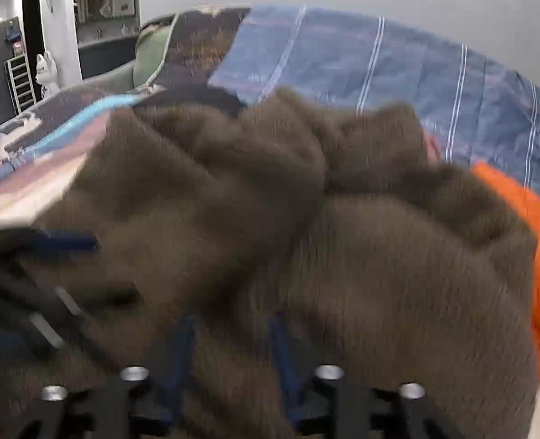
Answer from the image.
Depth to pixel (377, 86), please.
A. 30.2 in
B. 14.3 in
A

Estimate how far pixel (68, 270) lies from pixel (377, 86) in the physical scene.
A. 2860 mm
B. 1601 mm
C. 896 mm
C

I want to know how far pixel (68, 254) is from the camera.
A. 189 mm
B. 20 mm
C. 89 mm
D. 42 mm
A

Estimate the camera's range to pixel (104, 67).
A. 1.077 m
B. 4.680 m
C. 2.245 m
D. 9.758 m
C

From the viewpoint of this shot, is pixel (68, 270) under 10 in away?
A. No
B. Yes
B

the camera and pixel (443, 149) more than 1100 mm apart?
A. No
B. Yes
A

